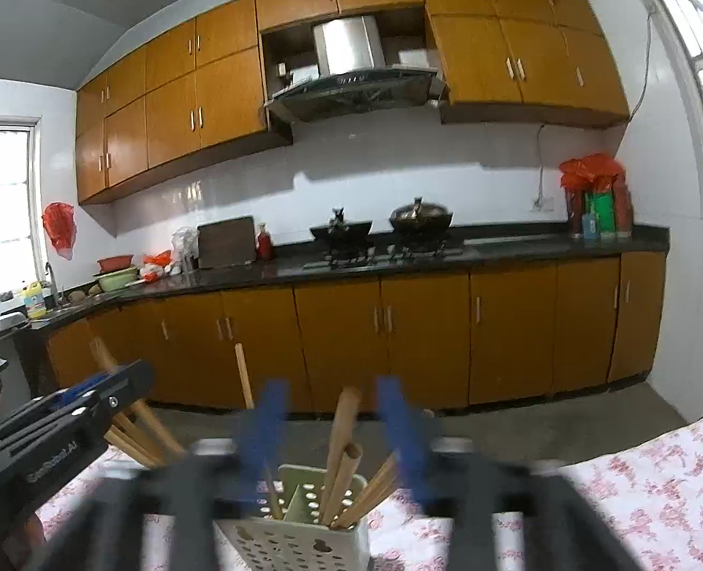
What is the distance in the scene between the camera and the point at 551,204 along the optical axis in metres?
1.68

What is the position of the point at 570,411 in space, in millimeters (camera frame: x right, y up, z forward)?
(1081, -593, 1264)

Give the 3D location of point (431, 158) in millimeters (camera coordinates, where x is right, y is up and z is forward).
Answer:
(462, 729, 1749)

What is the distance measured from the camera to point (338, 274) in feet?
4.52

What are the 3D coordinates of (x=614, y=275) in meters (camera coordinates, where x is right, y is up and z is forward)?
(1.239, 0.070, 1.183)

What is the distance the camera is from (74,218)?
167.3 cm

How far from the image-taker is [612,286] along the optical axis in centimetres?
119.6

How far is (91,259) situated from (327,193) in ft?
5.98

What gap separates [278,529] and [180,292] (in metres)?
1.56

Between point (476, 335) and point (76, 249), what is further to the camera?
point (76, 249)

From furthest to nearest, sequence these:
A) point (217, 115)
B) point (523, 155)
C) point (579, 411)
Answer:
point (523, 155), point (217, 115), point (579, 411)

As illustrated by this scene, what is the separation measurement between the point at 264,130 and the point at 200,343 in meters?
1.14

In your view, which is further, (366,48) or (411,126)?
(411,126)

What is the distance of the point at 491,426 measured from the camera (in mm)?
1319

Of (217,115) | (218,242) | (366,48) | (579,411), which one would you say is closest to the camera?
(579,411)

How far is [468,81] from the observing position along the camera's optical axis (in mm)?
1301

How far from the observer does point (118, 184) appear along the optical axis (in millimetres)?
1690

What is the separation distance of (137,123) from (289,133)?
1.00 m

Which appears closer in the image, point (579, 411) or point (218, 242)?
point (579, 411)

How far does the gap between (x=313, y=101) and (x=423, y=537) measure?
1.72 meters

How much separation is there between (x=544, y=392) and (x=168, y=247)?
2518 mm

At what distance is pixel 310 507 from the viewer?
9.65 inches

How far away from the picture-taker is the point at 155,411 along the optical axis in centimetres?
168.8
